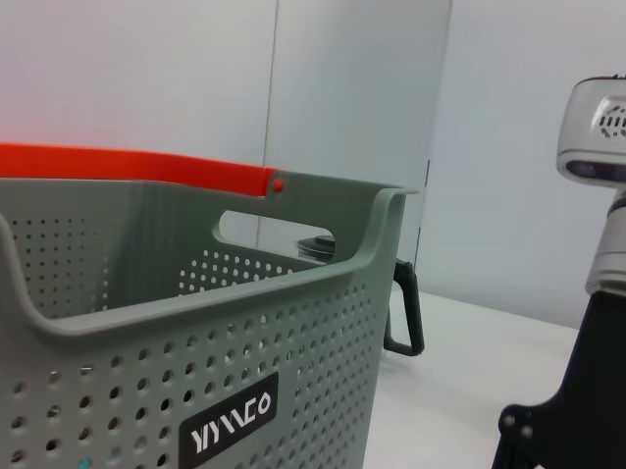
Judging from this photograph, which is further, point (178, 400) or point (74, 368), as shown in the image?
point (178, 400)

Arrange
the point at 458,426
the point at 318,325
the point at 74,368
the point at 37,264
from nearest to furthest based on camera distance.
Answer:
the point at 74,368 < the point at 318,325 < the point at 37,264 < the point at 458,426

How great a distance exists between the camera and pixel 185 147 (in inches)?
21.68

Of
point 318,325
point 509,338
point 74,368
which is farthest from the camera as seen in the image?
point 509,338

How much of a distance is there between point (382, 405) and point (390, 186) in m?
0.222

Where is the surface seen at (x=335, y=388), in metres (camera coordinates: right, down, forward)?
(0.012, 0.081, 0.316)

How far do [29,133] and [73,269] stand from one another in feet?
0.338

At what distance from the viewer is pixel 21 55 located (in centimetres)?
41.6

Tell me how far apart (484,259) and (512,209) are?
0.089m

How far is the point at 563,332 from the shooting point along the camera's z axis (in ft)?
2.638

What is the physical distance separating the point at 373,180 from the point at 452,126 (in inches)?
7.92

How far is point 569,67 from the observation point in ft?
2.858

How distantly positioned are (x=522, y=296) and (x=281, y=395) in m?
0.736

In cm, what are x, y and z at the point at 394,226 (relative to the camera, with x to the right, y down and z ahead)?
(4.7, -0.5, 34.5)

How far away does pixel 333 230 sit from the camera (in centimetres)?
41.6

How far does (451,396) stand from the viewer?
0.549 m

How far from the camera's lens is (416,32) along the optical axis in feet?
2.883

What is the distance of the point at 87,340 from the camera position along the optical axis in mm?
174

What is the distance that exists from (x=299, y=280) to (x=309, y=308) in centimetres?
2.9

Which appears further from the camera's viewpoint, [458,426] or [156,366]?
[458,426]

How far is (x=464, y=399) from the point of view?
0.544m

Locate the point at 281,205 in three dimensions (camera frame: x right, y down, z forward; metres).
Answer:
(-0.024, -0.022, 0.444)
